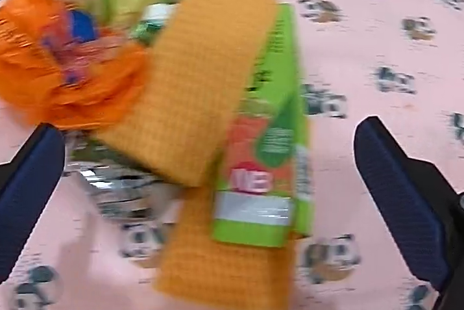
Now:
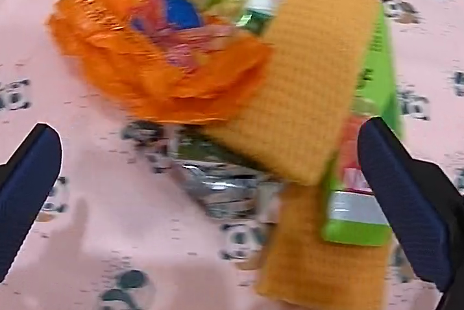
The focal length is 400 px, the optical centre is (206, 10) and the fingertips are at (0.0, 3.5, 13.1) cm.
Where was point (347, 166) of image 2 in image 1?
[234, 166]
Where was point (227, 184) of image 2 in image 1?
[113, 184]
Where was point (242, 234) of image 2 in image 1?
[141, 233]
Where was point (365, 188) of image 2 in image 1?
[255, 189]
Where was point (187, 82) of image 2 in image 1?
[68, 90]
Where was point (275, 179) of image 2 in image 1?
[161, 180]
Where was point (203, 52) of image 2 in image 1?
[98, 62]
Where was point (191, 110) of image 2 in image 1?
[77, 116]
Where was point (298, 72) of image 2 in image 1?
[181, 77]
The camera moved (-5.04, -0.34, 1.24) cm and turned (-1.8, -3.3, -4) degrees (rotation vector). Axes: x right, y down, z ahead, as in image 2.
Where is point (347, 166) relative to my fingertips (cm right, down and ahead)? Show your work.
In image 1: (234, 166)
Lens distortion: too large to triangulate
Depth: about 18.3 cm
Right of the camera: about 7.1 cm
Down from the camera: about 7.9 cm
Offset = (right, down, depth) - fingertips = (7.1, 7.9, 18.3) - (0.0, 3.5, 13.1) = (7.1, 4.4, 5.2) cm
If I closed now, would that point be between the fingertips? no
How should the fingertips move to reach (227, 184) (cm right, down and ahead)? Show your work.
In image 1: (113, 184)
Lens distortion: too large to triangulate
Depth: about 17.4 cm
Right of the camera: about 1.0 cm
Down from the camera: about 8.1 cm
Offset = (right, down, depth) - fingertips = (1.0, 8.1, 17.4) - (0.0, 3.5, 13.1) = (1.0, 4.6, 4.3) cm
If I closed now, would that point be between the fingertips? no
